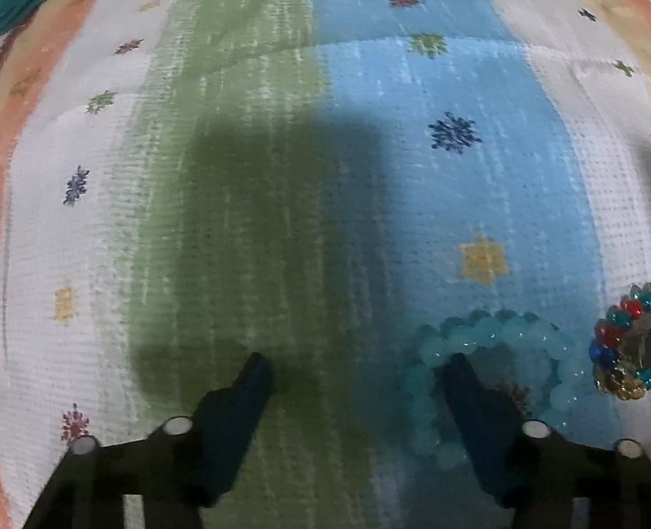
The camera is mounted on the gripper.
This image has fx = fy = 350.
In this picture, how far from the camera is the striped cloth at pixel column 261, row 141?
5.6 in
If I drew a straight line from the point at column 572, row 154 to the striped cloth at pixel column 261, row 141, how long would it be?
5.7 in
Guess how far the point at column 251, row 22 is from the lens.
6.7 in
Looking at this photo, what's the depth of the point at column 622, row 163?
4.9 in
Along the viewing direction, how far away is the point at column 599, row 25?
6.0 in
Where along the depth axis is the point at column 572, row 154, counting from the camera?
5.0 in
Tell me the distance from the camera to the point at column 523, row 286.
4.7 in
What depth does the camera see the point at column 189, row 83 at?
6.2 in
